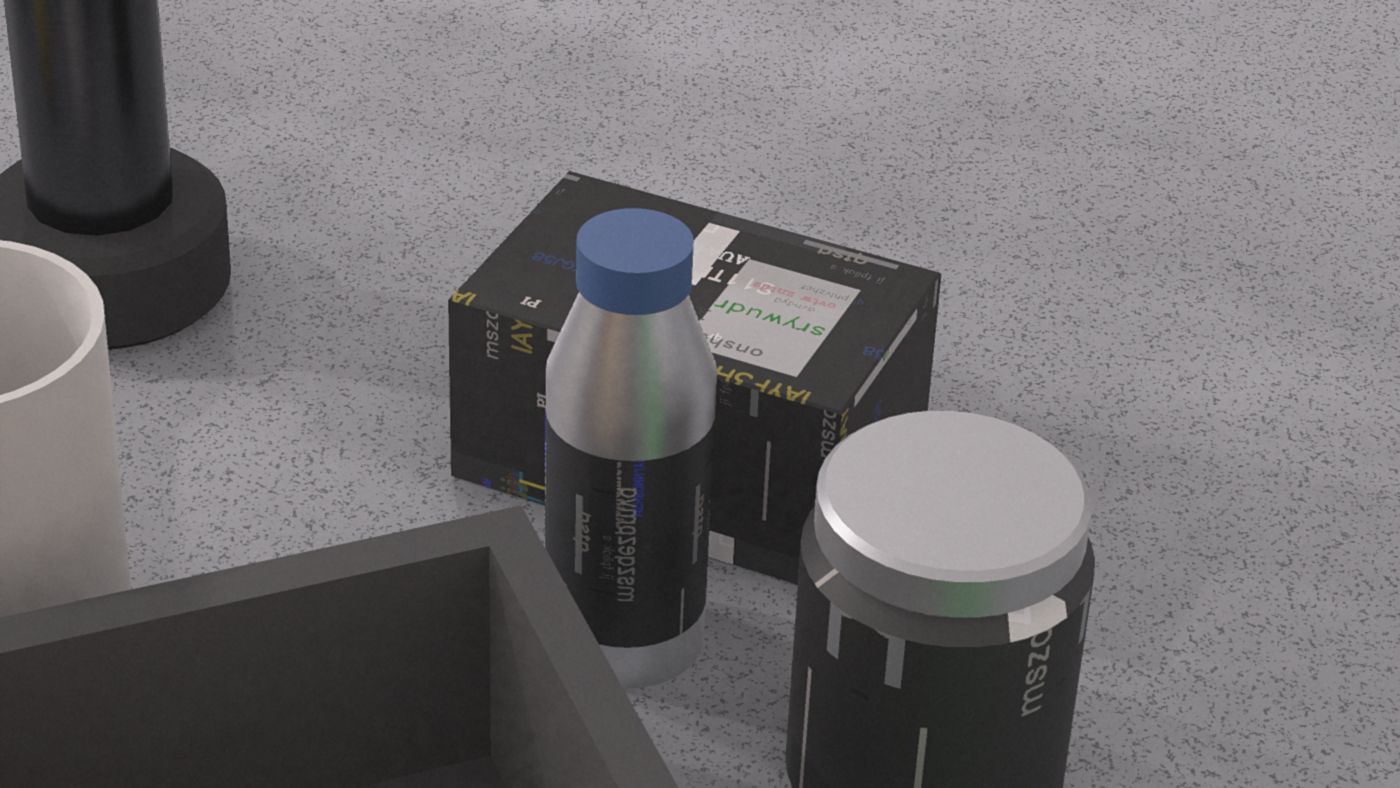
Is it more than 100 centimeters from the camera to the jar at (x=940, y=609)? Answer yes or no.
No.
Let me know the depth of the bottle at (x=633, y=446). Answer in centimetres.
That's 78.0 centimeters.
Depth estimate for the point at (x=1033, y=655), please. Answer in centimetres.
Close to 73.7 centimeters.
